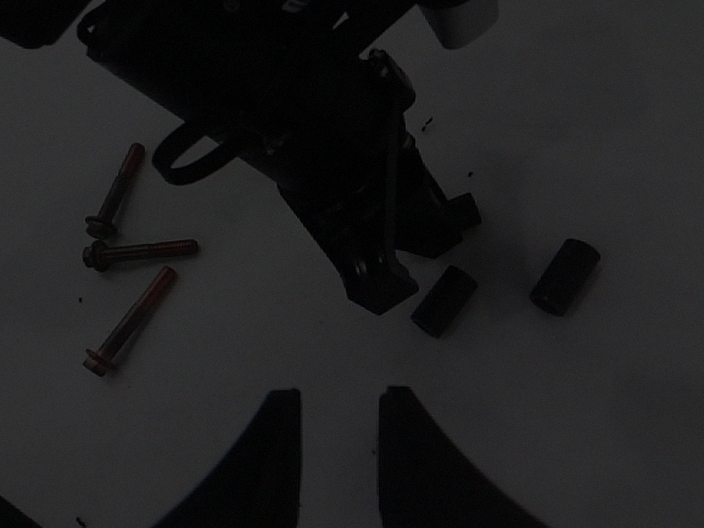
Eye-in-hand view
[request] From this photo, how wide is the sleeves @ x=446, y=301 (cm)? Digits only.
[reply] 1.8
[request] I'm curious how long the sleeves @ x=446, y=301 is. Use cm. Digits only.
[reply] 3.6
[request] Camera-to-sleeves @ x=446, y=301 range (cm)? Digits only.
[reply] 29.3
